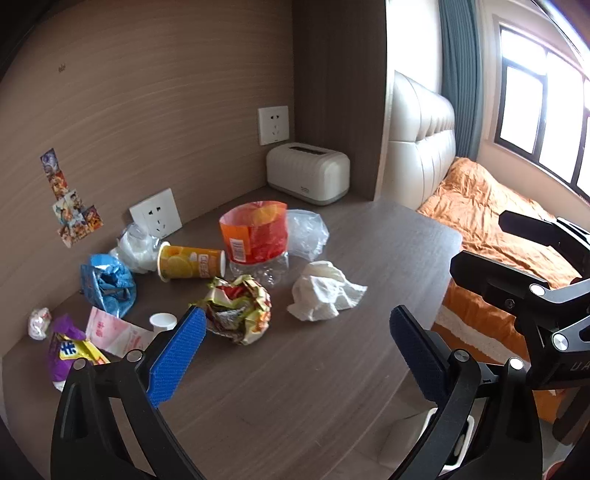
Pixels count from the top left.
If air were blown at the orange cup near (192, 263) from the outside inward toward the photo's middle, which way would the orange cup near (192, 263) be pushed, left or right?
Right

If I nudge the crumpled white tissue near (325, 292) away from the orange cup near (192, 263), which way does it travel in the photo, right or left?
Right

